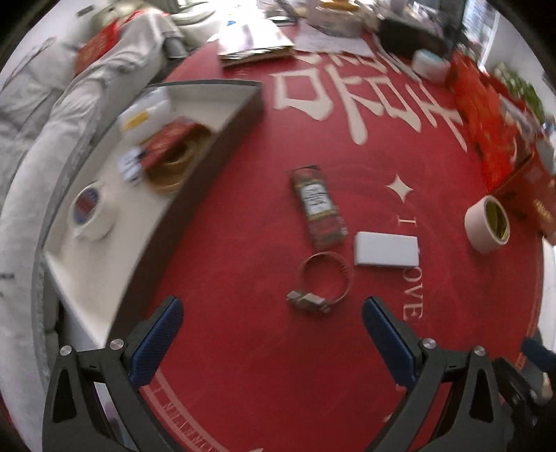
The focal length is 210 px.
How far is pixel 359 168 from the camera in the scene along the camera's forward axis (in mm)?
168

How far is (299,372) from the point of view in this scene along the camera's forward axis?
0.400 feet

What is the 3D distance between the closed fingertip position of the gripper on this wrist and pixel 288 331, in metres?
0.030

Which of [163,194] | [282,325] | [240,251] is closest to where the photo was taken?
[282,325]

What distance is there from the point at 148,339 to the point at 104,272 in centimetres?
14.4

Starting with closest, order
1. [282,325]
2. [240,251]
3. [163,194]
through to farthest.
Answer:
1. [282,325]
2. [240,251]
3. [163,194]

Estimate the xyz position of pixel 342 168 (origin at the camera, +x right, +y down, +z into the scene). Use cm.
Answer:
(6.0, -5.9, 16.9)

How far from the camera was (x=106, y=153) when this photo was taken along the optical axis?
0.708ft

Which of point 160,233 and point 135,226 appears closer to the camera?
point 160,233

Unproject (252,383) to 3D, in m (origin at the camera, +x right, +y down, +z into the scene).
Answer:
(-0.014, 0.100, 0.122)

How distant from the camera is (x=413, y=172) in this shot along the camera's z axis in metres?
0.162

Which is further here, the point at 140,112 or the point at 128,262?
the point at 140,112

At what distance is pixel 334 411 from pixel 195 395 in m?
0.102

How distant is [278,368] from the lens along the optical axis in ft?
0.408

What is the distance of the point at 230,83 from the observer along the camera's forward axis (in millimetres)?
188

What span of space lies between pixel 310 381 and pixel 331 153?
7.22 inches

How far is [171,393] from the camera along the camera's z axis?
0.399 ft

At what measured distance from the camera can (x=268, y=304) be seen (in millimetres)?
140

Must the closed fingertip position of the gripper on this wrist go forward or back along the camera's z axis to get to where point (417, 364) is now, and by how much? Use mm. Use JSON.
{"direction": "back", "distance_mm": 76}

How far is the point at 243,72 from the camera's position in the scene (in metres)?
0.247

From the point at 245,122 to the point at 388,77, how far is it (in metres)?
0.247

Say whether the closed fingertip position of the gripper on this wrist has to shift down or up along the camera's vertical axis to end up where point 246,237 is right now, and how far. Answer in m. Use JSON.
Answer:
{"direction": "up", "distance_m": 0.035}

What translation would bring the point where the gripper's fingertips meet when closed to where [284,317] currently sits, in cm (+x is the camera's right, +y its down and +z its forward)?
(0.8, 1.8, 0.5)

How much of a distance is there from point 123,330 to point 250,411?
0.111 metres

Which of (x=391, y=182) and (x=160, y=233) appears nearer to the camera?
(x=160, y=233)

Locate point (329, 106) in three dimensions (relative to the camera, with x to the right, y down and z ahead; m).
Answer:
(0.064, -0.146, 0.200)

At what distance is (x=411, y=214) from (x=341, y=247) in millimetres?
71
